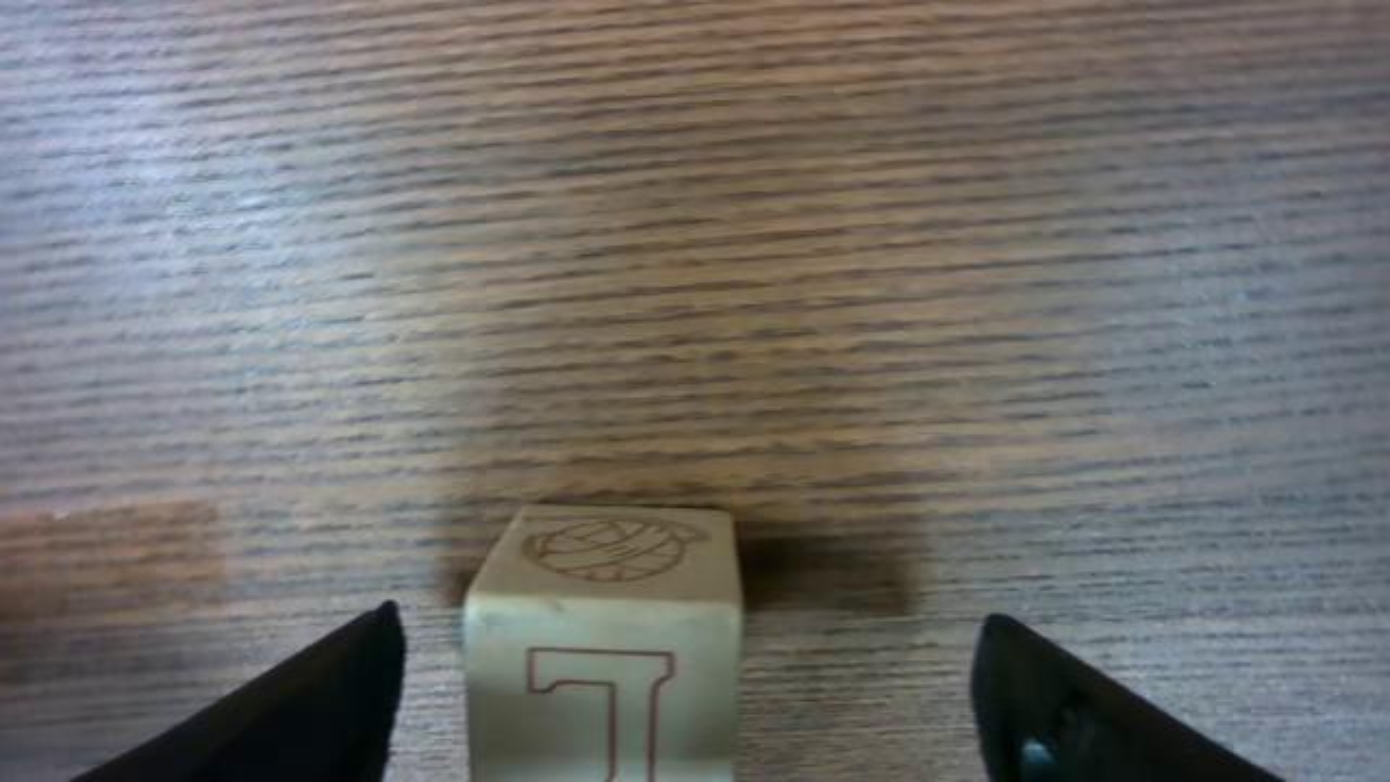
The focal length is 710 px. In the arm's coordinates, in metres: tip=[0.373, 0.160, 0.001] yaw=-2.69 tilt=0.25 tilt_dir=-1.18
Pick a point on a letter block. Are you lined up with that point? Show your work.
Letter block: pixel (604, 596)
Going straight down, the gripper lands at: (686, 647)
Offset right in the image ≈ -0.010 m
Offset up in the image ≈ 0.015 m
Image right, in the arm's axes = (cos(yaw), sin(yaw)) = (cos(-2.69), sin(-2.69)) = (-0.900, -0.436)
Image up, in the arm's axes = (-sin(yaw), cos(yaw)) = (0.436, -0.900)
Move = offset right × image right + offset up × image up = -0.010 × (-0.900, -0.436) + 0.015 × (0.436, -0.900) = (0.016, -0.009) m
Target = tip + move = (0.373, 0.160) + (0.016, -0.009) = (0.389, 0.151) m
Length of the move = √(0.016² + (-0.009)²) = 0.018 m
Lined up (within 0.02 m)? 0.018 < 0.02, so yes
